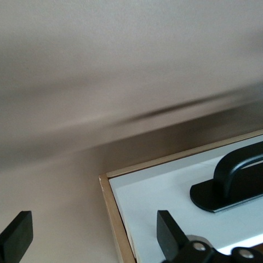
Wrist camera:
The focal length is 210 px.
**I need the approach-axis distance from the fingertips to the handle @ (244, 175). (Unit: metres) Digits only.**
0.104

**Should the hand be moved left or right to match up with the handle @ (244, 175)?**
right

